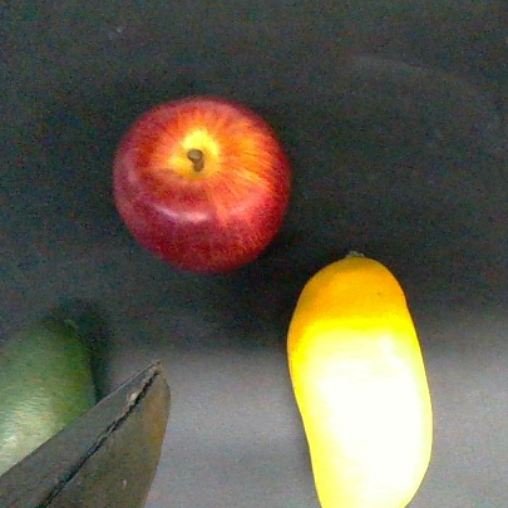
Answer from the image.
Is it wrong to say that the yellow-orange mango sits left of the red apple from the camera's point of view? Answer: yes
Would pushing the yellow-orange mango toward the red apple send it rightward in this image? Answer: no
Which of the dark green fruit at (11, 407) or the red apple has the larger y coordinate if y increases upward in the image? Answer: the red apple
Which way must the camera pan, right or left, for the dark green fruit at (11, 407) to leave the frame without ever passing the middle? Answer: right
